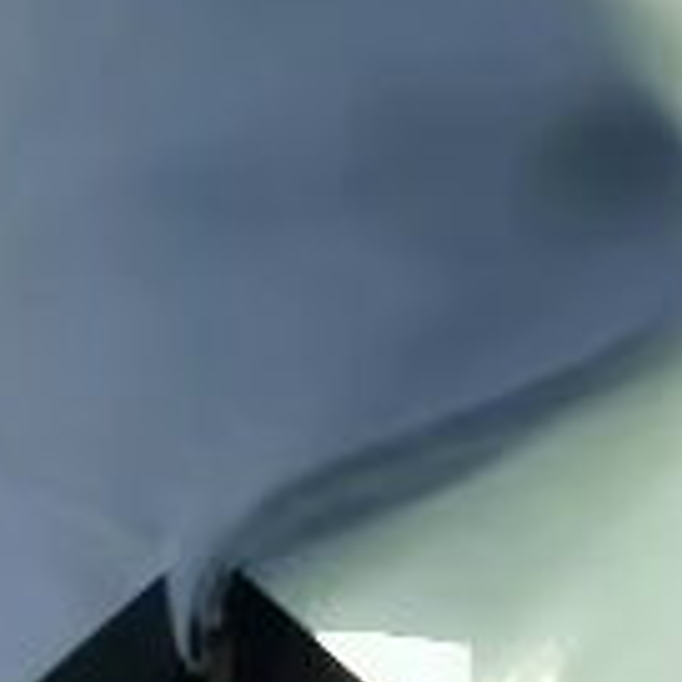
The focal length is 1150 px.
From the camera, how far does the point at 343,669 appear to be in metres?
0.15

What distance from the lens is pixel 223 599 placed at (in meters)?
0.18

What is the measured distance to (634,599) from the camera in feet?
0.76

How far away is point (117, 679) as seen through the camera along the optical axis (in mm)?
142

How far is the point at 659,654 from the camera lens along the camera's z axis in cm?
23.2

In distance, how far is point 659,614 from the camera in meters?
0.23
